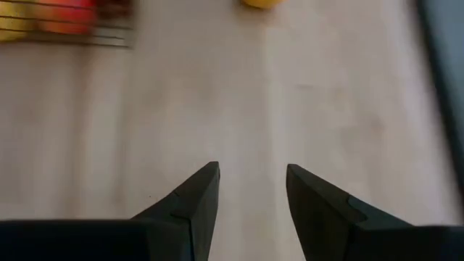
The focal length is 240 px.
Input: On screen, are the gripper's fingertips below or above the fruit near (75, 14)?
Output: below
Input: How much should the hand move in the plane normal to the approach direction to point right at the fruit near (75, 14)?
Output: 22.3 cm left, 9.3 cm up
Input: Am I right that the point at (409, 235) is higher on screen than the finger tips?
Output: no
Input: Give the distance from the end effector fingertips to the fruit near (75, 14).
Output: 34.6 cm
